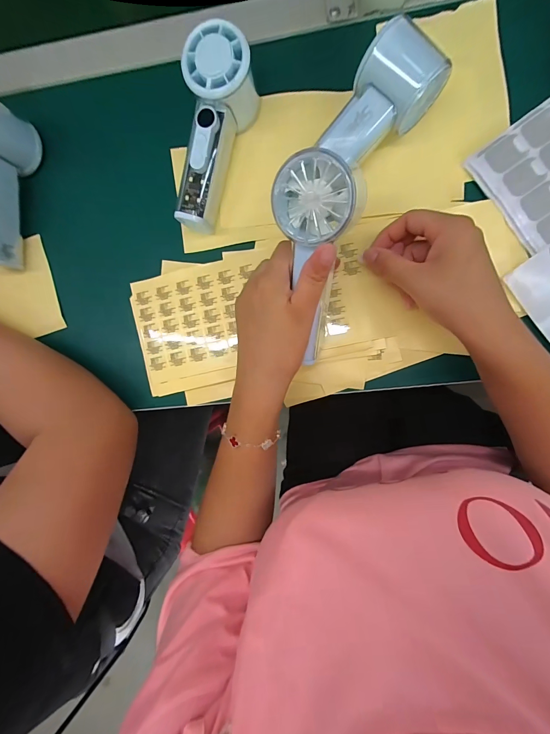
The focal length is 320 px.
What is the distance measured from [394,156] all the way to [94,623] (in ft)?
2.10

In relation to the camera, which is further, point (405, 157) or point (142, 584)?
point (142, 584)

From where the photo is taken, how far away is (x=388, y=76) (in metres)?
0.25

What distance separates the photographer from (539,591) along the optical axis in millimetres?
163

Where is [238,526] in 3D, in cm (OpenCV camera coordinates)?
(-3.3, 14.6, 29.2)

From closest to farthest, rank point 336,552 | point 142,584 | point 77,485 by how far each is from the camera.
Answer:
point 336,552 < point 77,485 < point 142,584

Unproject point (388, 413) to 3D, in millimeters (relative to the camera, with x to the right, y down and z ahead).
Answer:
(181, 74, 508)

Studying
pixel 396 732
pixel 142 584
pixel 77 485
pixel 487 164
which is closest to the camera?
pixel 396 732

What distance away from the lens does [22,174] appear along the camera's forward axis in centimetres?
33.0

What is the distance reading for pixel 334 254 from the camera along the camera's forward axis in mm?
208

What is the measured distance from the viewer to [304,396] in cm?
31.9

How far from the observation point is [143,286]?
324 mm

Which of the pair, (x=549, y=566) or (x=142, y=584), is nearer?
(x=549, y=566)

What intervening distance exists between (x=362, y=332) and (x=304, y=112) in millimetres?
226

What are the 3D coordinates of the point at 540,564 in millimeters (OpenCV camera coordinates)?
(142, 106, 171)

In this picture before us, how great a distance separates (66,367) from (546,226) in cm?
46.5

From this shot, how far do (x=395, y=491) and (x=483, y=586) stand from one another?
0.08 m

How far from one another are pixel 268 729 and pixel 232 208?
1.235 feet

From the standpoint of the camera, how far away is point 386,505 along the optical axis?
0.23m

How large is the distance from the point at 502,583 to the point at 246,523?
7.54 inches

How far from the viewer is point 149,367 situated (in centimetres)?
32.6

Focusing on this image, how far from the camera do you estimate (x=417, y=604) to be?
182 mm

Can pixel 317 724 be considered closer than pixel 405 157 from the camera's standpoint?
Yes
